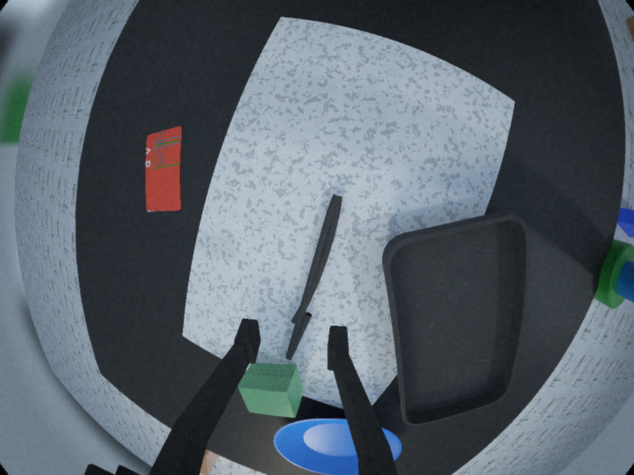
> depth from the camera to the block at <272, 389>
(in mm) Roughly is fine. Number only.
186
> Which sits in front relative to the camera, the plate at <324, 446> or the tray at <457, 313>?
tray
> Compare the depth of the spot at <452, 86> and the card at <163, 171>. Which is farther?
card at <163, 171>
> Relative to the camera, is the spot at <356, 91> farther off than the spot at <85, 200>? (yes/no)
No.
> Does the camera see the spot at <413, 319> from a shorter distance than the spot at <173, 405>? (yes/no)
Yes.
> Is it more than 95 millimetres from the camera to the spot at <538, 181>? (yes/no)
Yes.
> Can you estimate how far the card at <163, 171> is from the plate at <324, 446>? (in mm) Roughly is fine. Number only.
390
